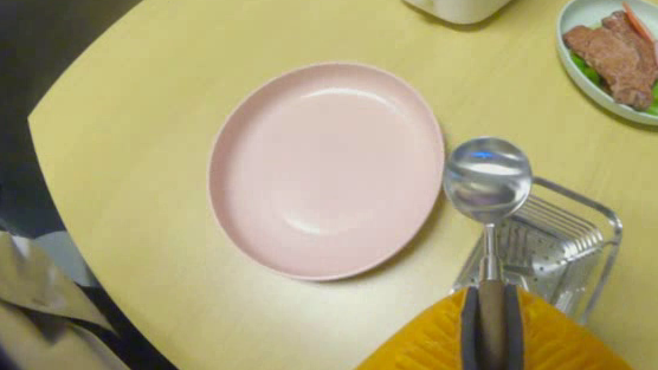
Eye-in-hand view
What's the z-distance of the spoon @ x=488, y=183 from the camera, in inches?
7
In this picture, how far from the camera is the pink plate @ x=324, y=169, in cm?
35
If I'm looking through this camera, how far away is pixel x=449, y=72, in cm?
36
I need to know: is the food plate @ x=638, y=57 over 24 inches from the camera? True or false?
false
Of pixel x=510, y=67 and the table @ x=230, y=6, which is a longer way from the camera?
table @ x=230, y=6
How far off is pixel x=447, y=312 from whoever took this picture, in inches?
5
